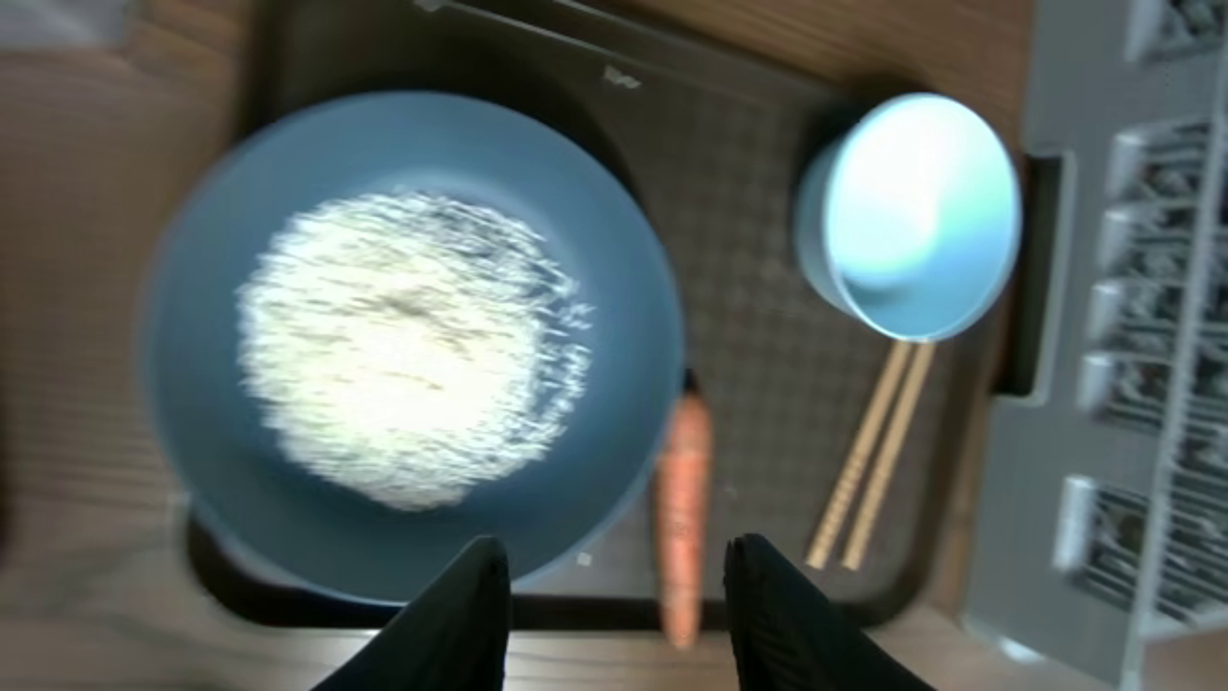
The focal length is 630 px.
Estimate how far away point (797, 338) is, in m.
0.35
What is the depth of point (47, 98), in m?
0.23
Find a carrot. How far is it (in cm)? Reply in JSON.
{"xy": [684, 467], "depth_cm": 30.9}
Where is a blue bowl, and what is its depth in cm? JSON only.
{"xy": [377, 142], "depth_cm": 25.4}
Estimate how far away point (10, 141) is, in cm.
23.3
